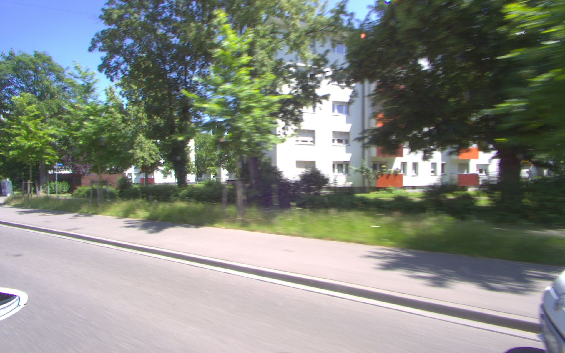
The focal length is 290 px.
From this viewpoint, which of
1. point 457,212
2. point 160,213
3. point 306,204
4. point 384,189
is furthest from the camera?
point 384,189

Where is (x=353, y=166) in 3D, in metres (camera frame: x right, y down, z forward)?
(6.58, -1.40, 26.95)

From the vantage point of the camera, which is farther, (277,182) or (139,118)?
(139,118)

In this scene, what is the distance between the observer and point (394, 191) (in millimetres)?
25985

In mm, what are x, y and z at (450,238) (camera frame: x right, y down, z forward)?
(3374, 1087, 5818)

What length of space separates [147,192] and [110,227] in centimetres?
978

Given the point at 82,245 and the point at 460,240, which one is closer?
the point at 460,240

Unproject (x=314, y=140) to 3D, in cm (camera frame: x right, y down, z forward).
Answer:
(284, -354, 2572)

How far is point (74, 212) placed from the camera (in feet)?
40.9

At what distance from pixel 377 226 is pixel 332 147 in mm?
19922

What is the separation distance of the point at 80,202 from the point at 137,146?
33.1 ft

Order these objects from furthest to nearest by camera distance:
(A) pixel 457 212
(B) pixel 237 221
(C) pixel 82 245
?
1. (A) pixel 457 212
2. (B) pixel 237 221
3. (C) pixel 82 245

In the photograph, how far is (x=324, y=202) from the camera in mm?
11710

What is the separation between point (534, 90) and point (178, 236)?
8.00 metres

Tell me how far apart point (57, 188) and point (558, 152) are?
1460 inches

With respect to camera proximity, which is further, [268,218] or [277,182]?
[277,182]

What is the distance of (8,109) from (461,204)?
3744cm

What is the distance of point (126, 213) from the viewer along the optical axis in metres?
11.1

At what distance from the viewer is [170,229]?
832 cm

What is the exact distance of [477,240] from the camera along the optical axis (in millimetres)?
5526

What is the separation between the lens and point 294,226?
7.75m

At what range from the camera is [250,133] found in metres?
9.50

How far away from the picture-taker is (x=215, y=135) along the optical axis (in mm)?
9146
